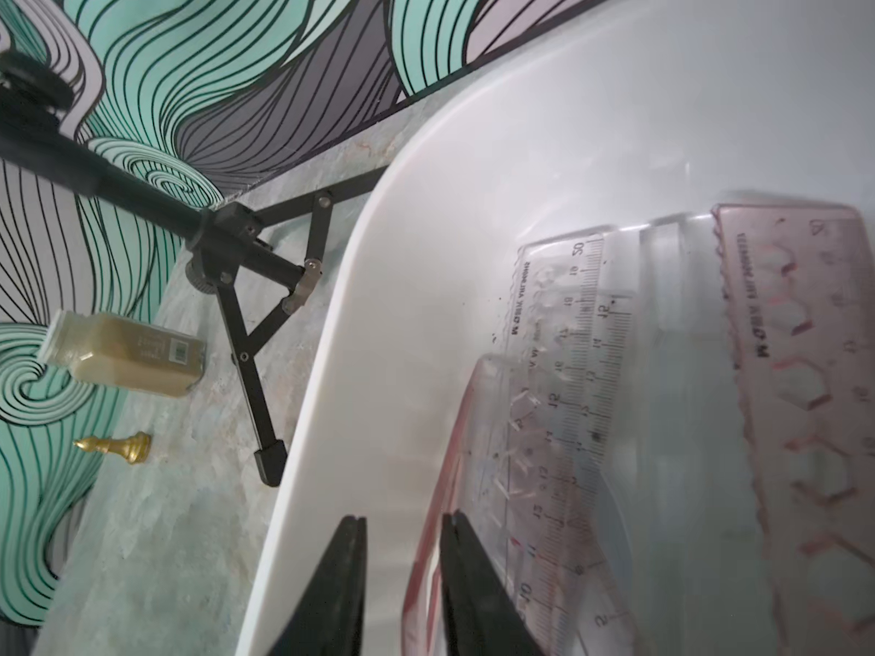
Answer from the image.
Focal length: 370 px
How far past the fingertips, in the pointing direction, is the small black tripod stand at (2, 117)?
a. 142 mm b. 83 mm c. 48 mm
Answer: b
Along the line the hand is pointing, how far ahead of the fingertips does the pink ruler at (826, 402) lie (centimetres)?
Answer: 0.6 cm.
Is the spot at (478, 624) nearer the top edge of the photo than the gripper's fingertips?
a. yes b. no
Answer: b
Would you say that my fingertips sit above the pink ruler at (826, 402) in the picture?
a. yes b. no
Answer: b
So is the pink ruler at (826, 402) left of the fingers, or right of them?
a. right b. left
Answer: a
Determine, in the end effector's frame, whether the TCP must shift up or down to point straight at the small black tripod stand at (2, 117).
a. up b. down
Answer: a
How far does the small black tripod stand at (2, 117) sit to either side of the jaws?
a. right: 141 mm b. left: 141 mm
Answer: b
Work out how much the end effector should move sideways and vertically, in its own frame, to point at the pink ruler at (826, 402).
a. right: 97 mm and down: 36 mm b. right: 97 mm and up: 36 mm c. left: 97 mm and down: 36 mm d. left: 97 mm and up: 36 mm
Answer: b
